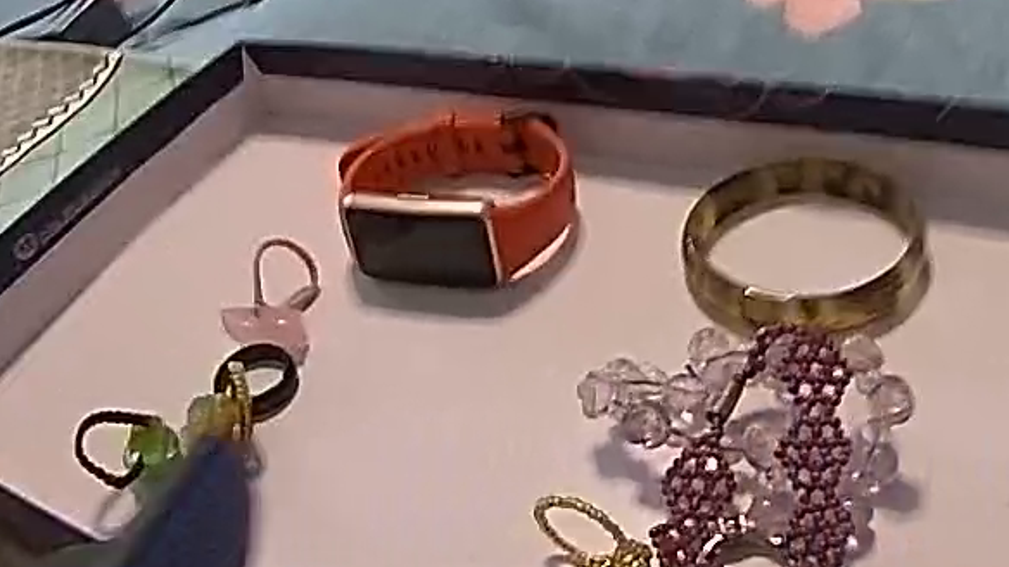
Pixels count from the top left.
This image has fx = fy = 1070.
**Measured side to side, is the orange-strapped watch at (417, 237) larger than 3 centimetres?**
yes

**Find the distance between the orange-strapped watch at (417, 237) and the camera. A rough figure will do. Don't use digits.**
twenty-seven centimetres

